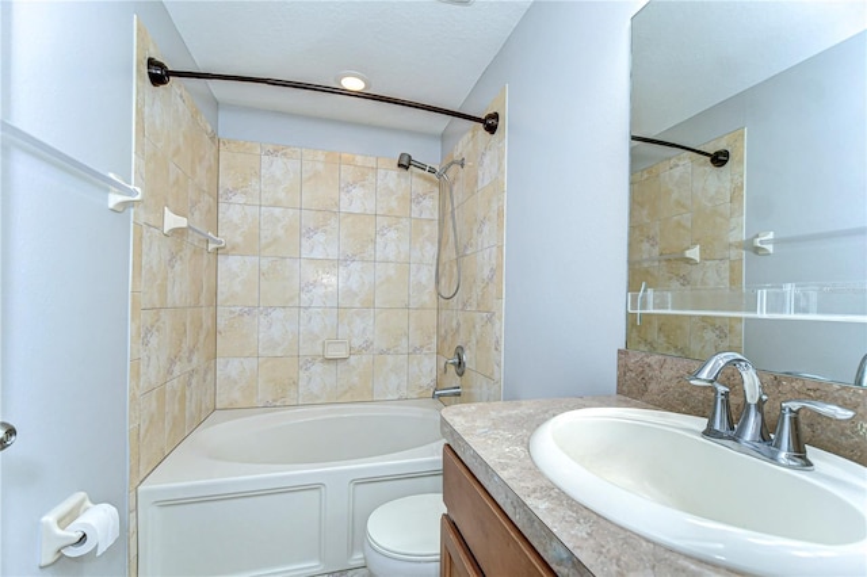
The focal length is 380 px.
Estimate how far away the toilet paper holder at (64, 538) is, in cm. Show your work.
Edge pixels: (85, 492), (40, 567)
Physical size ~ 20.0 cm
Size in pixels = sqrt((85 - 40)**2 + (567 - 492)**2) = 87 px
Distance from the camera = focal length * physical size / size in pixels = 380 * 20.0 / 87 = 87.4 cm
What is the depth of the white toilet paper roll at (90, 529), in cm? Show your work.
Edge pixels: (63, 555), (117, 509)
Physical size ~ 17.5 cm
Size in pixels = sqrt((117 - 63)**2 + (555 - 509)**2) = 71 px
Distance from the camera = focal length * physical size / size in pixels = 380 * 17.5 / 71 = 93.7 cm
